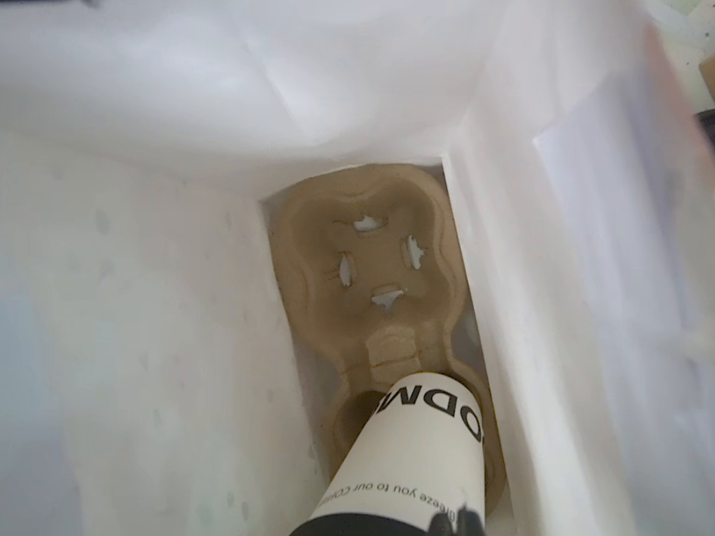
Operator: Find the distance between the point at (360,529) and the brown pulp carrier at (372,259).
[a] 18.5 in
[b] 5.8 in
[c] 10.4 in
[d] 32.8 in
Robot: b
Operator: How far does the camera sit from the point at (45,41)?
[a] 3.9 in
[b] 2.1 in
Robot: a
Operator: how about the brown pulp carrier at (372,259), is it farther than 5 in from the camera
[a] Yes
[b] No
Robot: a
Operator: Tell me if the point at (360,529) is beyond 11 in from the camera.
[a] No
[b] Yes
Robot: a
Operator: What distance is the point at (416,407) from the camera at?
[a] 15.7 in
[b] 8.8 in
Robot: b
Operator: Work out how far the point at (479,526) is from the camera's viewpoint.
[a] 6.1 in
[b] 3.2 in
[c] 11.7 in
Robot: b
